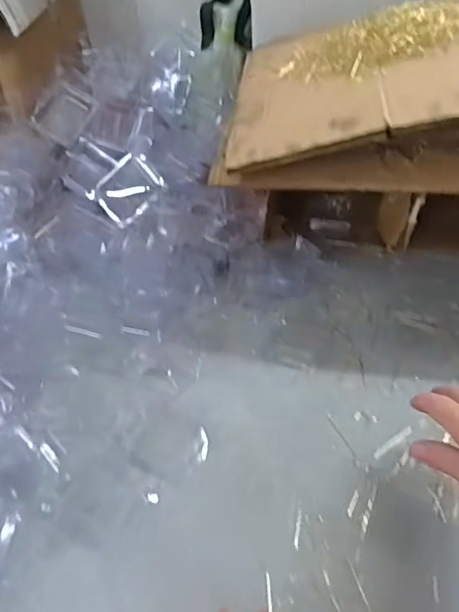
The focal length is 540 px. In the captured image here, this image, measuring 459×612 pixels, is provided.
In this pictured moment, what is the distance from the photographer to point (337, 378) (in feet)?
2.07

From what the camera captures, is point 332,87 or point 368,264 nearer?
point 332,87

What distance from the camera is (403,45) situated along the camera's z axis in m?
0.64

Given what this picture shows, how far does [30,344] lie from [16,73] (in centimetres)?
45.6

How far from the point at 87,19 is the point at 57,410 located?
0.84m

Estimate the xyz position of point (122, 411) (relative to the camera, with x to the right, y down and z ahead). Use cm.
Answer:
(-12.1, 11.3, 59.9)

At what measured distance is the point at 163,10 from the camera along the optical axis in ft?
3.39

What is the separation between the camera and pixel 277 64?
731mm

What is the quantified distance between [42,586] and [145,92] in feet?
2.26

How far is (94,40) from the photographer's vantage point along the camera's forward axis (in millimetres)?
1075

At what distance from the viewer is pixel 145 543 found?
492 mm

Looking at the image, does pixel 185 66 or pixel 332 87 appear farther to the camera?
pixel 185 66

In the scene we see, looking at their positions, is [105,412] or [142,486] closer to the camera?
[142,486]

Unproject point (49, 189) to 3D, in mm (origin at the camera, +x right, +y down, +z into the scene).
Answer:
(-261, -171, 744)

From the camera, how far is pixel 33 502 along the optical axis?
0.52m

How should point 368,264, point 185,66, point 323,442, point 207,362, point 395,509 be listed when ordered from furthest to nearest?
point 185,66 → point 368,264 → point 207,362 → point 323,442 → point 395,509

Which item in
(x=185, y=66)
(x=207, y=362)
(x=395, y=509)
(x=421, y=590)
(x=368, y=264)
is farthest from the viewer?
(x=185, y=66)

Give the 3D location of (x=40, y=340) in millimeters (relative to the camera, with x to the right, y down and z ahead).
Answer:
(-232, 39, 643)

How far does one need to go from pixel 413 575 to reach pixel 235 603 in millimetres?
146

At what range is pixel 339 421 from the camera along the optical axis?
58.7 centimetres

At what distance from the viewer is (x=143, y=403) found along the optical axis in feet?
1.99

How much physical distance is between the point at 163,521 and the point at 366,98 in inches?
18.99

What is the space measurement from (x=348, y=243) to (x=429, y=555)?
428mm
